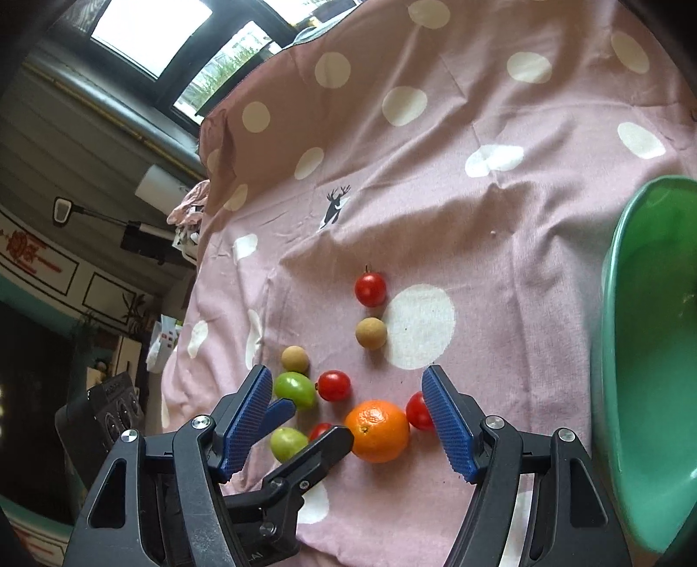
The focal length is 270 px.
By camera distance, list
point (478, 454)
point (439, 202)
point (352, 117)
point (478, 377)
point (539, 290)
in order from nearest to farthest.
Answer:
point (478, 454)
point (539, 290)
point (478, 377)
point (439, 202)
point (352, 117)

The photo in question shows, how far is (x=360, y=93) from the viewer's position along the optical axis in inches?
13.32

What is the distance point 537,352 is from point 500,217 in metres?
0.106

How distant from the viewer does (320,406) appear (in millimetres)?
232

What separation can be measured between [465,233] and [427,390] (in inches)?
5.47

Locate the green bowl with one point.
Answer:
(649, 349)

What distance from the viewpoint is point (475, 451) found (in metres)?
0.063

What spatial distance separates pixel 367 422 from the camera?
0.159 meters

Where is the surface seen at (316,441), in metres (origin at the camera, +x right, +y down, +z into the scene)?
(-0.016, 0.071, 0.121)

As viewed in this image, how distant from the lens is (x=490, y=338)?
0.544 ft

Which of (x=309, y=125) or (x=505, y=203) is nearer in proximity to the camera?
(x=505, y=203)

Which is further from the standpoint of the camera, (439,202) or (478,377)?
(439,202)

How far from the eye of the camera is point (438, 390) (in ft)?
0.314

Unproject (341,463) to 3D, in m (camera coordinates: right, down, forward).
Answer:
(-0.005, 0.138, 0.195)

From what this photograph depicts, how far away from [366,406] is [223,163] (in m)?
0.576

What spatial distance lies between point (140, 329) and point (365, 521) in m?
2.317

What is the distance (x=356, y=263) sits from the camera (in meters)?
0.252

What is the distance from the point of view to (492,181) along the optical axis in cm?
17.8
